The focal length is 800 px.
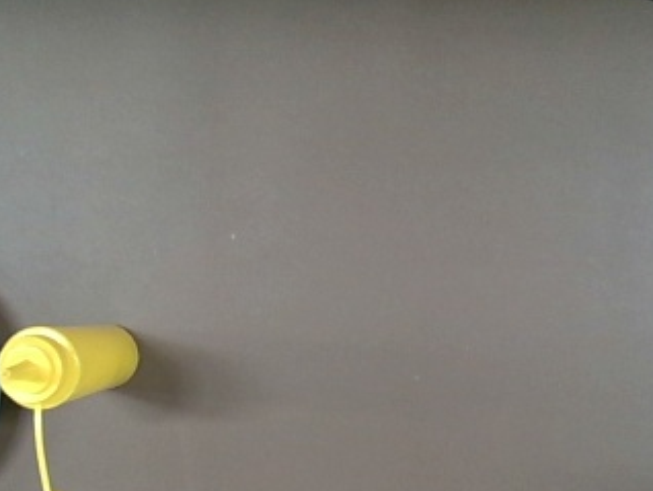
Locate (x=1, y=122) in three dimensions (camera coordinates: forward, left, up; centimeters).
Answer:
(60.2, 24.2, 9.0)

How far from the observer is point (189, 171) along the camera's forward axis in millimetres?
593

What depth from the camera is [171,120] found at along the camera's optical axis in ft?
1.957

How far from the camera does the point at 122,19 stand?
0.604m

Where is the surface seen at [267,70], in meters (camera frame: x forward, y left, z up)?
(0.597, 0.043, 0.125)

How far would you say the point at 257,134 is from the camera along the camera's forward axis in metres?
0.593

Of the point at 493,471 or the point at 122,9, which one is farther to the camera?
the point at 122,9

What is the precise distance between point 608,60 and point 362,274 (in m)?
0.232

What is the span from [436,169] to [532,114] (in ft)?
0.260

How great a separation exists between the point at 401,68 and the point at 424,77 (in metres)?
0.017

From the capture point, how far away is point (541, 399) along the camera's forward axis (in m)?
0.571

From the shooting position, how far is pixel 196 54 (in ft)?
1.968

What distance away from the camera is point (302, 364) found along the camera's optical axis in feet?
1.896

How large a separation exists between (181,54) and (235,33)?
1.64 inches

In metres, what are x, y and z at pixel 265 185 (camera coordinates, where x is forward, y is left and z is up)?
(0.589, 0.044, 0.042)

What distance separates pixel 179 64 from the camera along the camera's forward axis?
0.600m

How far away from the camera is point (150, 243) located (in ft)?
1.933

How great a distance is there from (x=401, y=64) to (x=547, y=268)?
180 millimetres

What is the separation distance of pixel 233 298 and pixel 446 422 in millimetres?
180
